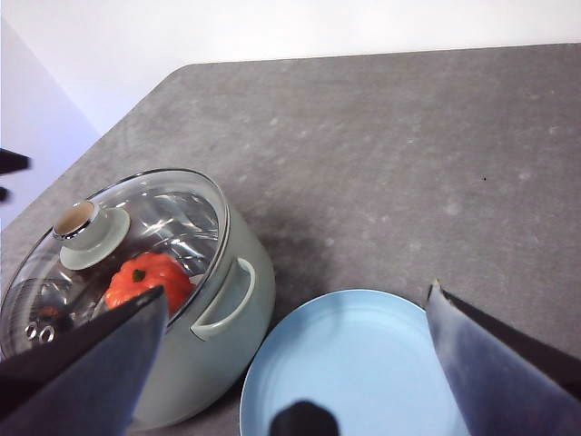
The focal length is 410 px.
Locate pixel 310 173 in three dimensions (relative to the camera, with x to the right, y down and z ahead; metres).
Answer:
(0.018, -0.062, 0.589)

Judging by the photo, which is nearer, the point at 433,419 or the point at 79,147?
the point at 433,419

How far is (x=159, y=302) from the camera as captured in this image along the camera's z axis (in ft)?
0.387

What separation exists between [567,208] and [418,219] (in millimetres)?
146

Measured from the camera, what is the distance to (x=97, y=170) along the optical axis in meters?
0.814

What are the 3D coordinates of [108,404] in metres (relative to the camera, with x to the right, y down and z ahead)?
(-0.044, 0.044, 0.096)

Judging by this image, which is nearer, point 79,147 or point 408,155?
point 408,155

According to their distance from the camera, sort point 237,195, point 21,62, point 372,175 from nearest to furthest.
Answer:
point 372,175 < point 237,195 < point 21,62

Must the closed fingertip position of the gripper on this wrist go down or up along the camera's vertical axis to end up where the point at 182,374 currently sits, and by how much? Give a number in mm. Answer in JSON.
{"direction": "down", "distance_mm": 106}

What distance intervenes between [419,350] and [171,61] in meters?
0.946

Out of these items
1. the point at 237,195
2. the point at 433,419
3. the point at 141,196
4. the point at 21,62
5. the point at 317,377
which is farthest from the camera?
the point at 21,62

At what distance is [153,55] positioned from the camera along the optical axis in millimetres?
1053

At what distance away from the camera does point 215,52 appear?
945mm

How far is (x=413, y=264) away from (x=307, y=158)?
0.825 ft

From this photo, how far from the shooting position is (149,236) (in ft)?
1.608

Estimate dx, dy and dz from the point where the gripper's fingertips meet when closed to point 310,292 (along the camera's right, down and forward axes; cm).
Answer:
(1.5, 5.9, 32.2)

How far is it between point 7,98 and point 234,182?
3.087 feet

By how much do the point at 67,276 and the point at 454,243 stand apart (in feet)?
1.346

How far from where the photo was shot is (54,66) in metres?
1.328

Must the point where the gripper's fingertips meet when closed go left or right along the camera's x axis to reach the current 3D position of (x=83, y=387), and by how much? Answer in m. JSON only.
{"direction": "left", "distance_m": 0.045}

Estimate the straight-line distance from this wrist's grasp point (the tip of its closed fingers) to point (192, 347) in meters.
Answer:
0.234

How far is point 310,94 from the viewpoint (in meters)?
0.732

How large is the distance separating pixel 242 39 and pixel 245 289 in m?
0.683

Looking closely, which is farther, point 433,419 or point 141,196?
point 141,196

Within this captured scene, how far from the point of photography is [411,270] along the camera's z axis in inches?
17.00

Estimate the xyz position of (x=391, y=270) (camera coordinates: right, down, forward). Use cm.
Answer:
(10.1, 5.7, 44.0)

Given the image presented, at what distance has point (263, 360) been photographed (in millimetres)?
401
